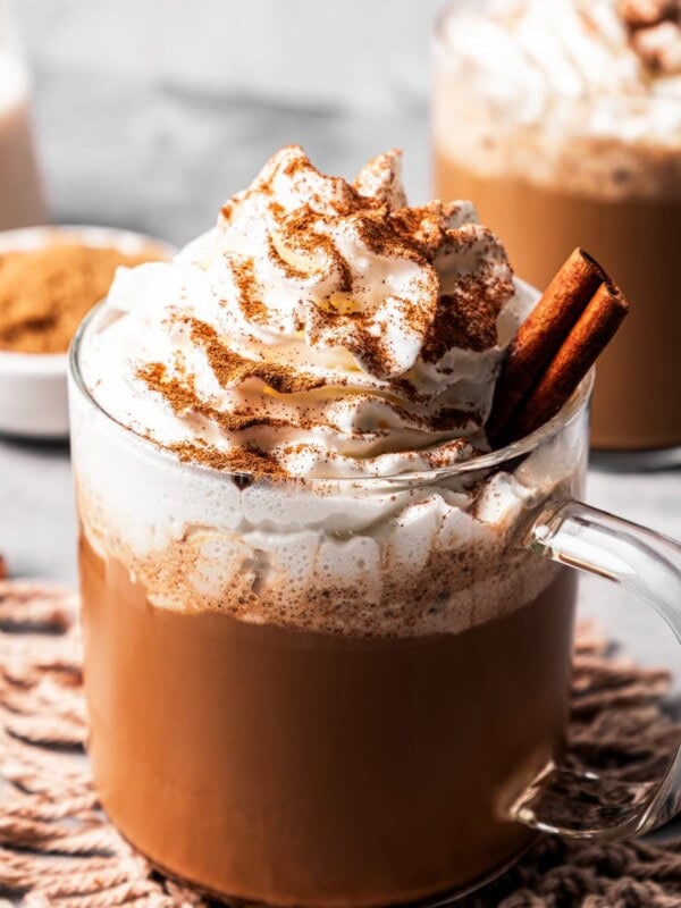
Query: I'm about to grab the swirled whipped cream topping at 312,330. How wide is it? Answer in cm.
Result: A grasp on the swirled whipped cream topping at 312,330 requires a jaw opening of about 7.5 cm.
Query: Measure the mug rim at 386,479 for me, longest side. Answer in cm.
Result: From one end to the other, the mug rim at 386,479 is roughly 8.0 cm.
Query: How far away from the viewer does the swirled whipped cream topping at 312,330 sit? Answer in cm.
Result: From the viewpoint of this photo, the swirled whipped cream topping at 312,330 is 36.5 cm away.
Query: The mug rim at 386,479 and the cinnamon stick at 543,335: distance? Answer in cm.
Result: The distance from the mug rim at 386,479 to the cinnamon stick at 543,335 is 5.0 cm.
